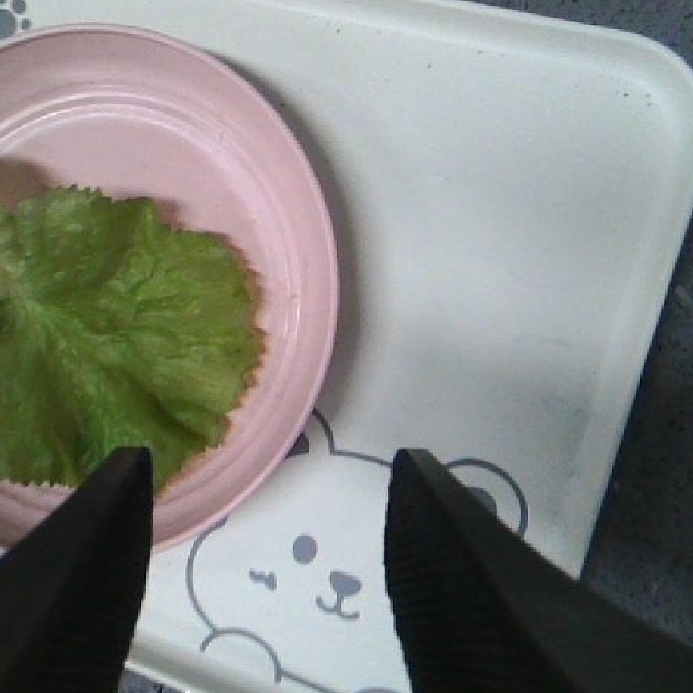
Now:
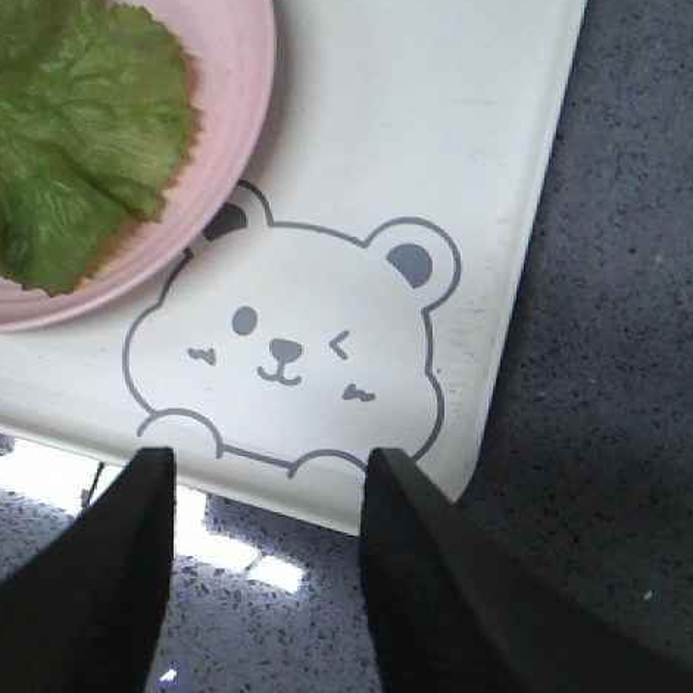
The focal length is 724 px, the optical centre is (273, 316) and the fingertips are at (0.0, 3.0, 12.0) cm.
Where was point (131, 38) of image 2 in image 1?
[196, 266]
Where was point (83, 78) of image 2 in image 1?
[149, 306]
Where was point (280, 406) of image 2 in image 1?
[338, 639]
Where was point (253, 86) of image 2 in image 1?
[319, 311]
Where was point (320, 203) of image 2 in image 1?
[382, 435]
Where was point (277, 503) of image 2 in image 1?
out of view
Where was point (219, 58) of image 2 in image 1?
[284, 278]
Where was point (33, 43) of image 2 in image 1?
[101, 269]
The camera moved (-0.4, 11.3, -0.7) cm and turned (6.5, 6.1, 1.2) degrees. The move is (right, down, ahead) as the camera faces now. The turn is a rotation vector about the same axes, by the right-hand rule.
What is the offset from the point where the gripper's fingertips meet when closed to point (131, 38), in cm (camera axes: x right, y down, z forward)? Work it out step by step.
Same point in image 1: (196, 266)
Lens distortion: small
With the camera's turn undone = (196, 266) rotated by (-6.5, -6.1, -1.2) degrees = (117, 351)
Parallax in y = 351 − 38 = 313 px
Pixels from centre = 351 − 316 = 35 px
Depth = (focal length × move down − pixels from centre × move ahead) / parallax = (724 × 11.3 − 35 × (-0.7)) / 313 = (8181.2 − (-24.5)) / 313 = 8205.7 / 313 = 26.2 cm
Right of the camera = (x − centre x) × depth / focal length = (131 − 273) × 26.2 / 724 = -5.1 cm
Down from the camera = (y − centre y) × depth / focal length = (38 − 316) × 26.2 / 724 = -10.1 cm
Offset = (right, down, depth) − fingertips = (-5.1, -10.1, 26.2) − (0.0, 3.0, 12.0) = (-5.1, -13.1, 14.2) cm
Between the fingers? no
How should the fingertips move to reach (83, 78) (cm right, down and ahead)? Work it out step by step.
Same point in image 1: (149, 306)
Lens distortion: small
With the camera's turn undone = (149, 306) rotated by (-6.5, -6.1, -1.2) degrees = (68, 393)
Parallax in y = 393 − 78 = 315 px
Pixels from centre = 393 − 316 = 77 px
Depth = (focal length × move down − pixels from centre × move ahead) / parallax = (724 × 11.3 − 77 × (-0.7)) / 315 = (8181.2 − (-53.9)) / 315 = 8235.1 / 315 = 26.1 cm
Right of the camera = (x − centre x) × depth / focal length = (83 − 273) × 26.1 / 724 = -6.8 cm
Down from the camera = (y − centre y) × depth / focal length = (78 − 316) × 26.1 / 724 = -8.6 cm
Offset = (right, down, depth) − fingertips = (-6.8, -8.6, 26.1) − (0.0, 3.0, 12.0) = (-6.8, -11.6, 14.1) cm
Between the fingers? no
